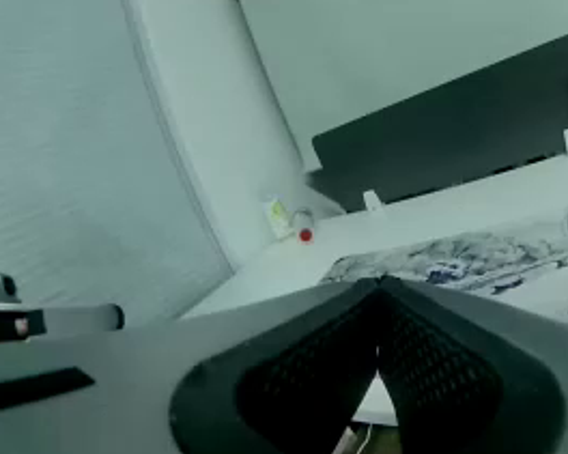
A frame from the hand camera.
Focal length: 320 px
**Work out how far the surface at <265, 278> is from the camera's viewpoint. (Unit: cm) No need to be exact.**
around 81 centimeters

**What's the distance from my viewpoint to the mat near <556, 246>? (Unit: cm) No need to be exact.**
around 35 centimeters

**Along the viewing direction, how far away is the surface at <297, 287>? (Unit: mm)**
around 687 millimeters

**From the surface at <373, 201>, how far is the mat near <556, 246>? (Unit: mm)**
around 540 millimeters

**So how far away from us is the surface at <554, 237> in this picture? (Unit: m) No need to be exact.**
around 0.36 meters

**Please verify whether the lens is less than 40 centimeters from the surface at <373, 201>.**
no

